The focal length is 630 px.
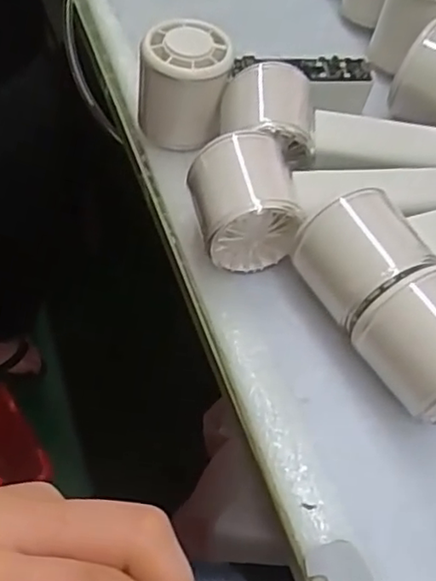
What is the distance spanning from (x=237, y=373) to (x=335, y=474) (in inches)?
2.91

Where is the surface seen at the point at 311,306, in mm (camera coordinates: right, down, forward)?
(51, 12, 369)

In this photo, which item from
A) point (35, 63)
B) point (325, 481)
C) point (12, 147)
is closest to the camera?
point (325, 481)

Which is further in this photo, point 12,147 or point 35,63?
point 12,147

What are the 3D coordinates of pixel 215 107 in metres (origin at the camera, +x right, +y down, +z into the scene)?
(-0.004, -0.116, 0.445)

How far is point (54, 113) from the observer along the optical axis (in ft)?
3.668

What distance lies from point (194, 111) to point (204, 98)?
13 millimetres

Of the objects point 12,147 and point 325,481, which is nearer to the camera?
point 325,481

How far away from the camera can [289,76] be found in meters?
0.429

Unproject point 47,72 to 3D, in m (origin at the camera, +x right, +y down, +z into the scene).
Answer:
(-0.273, -0.332, 1.033)

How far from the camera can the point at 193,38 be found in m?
0.423

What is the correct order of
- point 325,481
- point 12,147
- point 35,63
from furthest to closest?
point 12,147 > point 35,63 > point 325,481

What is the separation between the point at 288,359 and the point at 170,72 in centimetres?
18.8

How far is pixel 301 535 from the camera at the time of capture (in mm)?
287

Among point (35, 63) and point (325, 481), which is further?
point (35, 63)

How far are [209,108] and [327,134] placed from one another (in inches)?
3.13

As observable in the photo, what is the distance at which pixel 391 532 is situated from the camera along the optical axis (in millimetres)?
288

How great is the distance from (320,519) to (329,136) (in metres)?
0.241

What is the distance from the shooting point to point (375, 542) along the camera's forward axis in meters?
0.285

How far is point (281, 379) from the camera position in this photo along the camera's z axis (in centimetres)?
33.8

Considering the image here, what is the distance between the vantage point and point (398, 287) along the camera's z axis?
0.313 m

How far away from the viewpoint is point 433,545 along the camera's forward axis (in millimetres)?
286

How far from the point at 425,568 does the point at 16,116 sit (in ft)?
3.444
